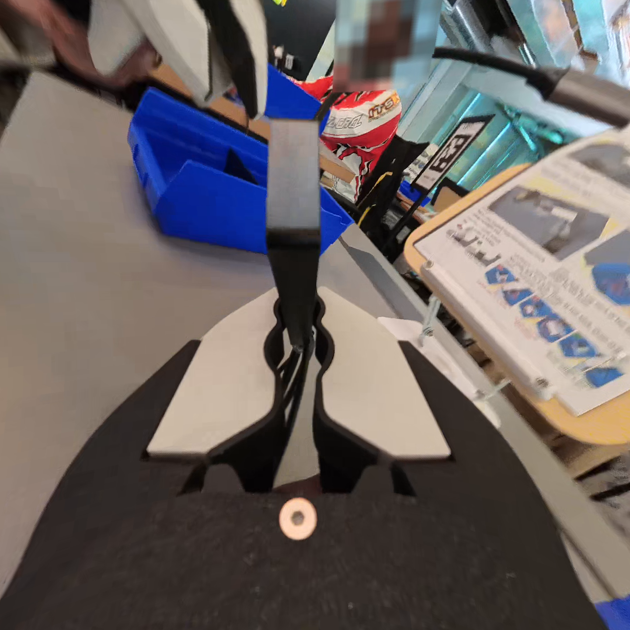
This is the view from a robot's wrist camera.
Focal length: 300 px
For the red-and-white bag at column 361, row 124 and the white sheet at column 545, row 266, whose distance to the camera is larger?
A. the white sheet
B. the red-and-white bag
B
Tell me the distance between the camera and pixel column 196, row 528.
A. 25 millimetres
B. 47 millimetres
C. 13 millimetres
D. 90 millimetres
B
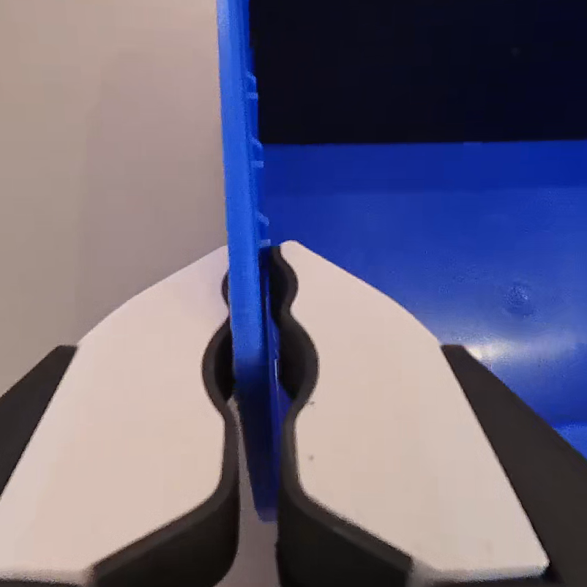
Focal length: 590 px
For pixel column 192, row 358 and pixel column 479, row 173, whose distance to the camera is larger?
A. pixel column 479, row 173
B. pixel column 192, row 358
A
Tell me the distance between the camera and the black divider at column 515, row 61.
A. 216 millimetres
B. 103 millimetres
A
